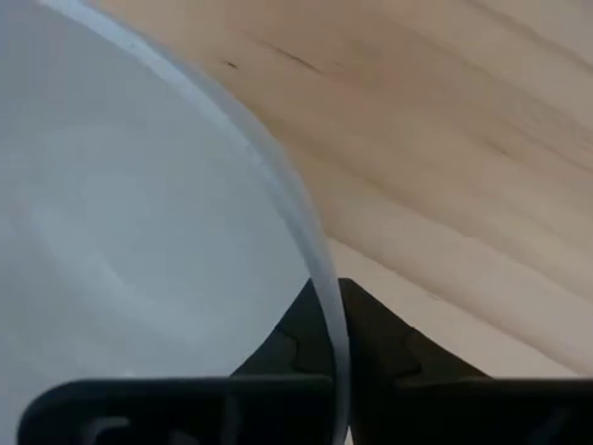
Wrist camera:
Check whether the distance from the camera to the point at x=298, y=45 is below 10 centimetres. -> no
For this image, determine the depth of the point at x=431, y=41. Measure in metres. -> About 0.156 metres from the camera.
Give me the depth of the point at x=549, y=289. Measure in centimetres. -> The depth is 17.5 centimetres.
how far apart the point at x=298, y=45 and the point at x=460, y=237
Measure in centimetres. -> Somewhere around 10.6 centimetres.
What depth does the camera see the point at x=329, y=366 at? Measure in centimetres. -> 6.2 centimetres.
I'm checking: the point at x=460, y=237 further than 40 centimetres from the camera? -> no
